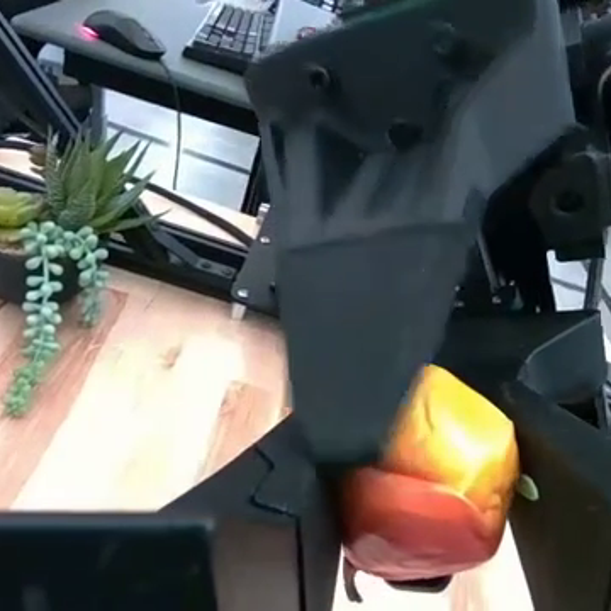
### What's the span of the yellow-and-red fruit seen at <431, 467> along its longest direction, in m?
0.030 m

